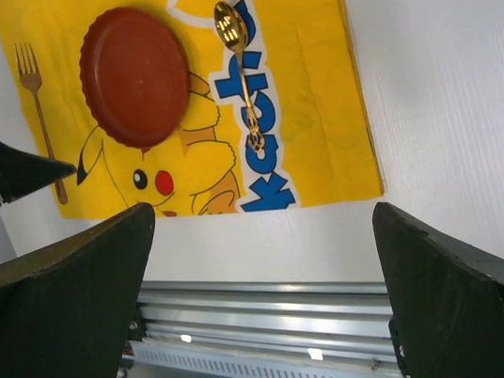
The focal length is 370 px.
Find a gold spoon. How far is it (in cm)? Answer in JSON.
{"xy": [230, 27], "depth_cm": 38.0}
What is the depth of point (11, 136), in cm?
64.6
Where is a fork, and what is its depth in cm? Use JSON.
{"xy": [25, 60], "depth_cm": 57.0}
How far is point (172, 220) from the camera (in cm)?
51.8
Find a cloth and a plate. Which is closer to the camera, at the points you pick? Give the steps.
Cloth: at (319, 161), depth ≈ 39.1 cm
Plate: at (134, 76), depth ≈ 47.4 cm
Compare the depths: 39.1 < 47.4
Answer: cloth
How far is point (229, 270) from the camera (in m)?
0.50
